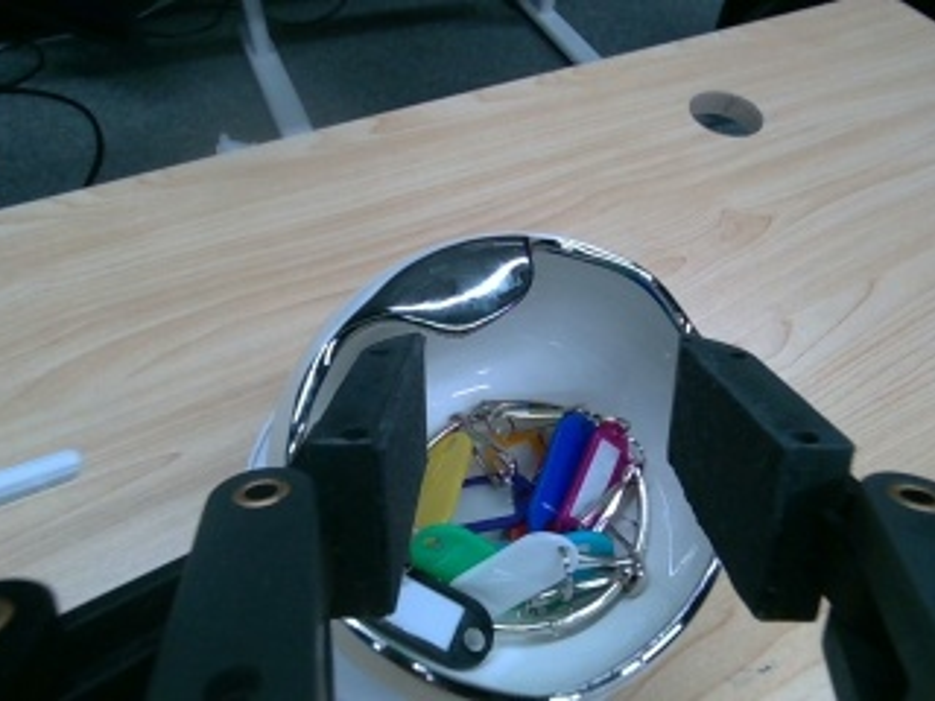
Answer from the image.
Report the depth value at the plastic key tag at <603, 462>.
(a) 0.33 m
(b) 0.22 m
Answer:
b
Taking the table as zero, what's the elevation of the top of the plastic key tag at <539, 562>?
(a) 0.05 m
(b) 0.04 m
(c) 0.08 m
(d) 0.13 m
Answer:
a
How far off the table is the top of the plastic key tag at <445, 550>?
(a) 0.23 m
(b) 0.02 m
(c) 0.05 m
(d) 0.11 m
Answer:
c
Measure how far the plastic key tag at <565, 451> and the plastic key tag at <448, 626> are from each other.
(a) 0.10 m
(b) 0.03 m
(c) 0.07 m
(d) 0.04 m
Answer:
c
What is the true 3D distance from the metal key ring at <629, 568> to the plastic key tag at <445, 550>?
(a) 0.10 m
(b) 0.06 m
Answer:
b
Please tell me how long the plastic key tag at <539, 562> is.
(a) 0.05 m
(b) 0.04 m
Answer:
b
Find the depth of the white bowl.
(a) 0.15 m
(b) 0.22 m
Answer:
b
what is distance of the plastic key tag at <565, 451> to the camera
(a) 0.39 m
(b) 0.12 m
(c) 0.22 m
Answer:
c
